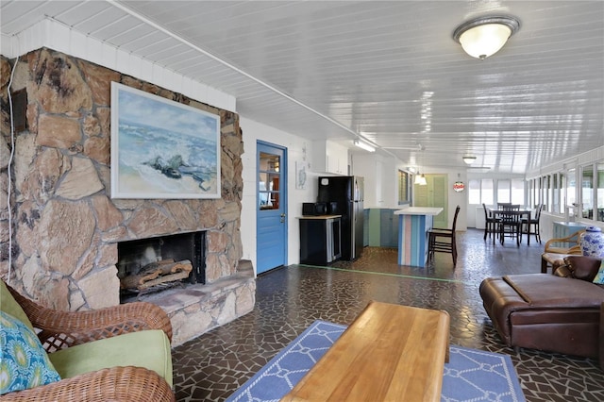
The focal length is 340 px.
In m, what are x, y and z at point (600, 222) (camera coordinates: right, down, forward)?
(5.04, 0.36, 5.66)

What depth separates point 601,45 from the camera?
2268 mm

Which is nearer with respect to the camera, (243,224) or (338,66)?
(338,66)

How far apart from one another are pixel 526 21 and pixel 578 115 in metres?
2.74

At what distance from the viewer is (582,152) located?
6.55 meters

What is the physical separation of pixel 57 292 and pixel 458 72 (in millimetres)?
3386

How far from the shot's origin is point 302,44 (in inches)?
94.2

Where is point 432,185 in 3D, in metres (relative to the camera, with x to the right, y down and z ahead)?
(4.80, -0.57, 12.30)

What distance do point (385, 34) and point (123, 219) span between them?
228 cm

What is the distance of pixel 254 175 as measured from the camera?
4.91 m

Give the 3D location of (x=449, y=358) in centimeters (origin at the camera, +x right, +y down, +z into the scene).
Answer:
(110, 117, 250)

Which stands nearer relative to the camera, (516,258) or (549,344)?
(549,344)

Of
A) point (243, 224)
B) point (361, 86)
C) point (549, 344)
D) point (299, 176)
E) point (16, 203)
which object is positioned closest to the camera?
point (16, 203)

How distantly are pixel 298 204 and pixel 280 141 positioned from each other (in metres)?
1.25

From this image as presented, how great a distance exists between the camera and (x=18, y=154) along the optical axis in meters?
2.18

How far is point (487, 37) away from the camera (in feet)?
6.56

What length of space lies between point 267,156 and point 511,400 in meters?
4.20

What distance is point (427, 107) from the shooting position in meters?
3.85

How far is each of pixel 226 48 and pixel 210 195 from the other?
1365mm

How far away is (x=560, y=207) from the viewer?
7902 millimetres

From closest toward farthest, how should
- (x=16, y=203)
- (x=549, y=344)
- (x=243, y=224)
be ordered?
(x=16, y=203) → (x=549, y=344) → (x=243, y=224)

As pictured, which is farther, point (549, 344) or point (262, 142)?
point (262, 142)

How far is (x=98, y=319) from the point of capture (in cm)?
186
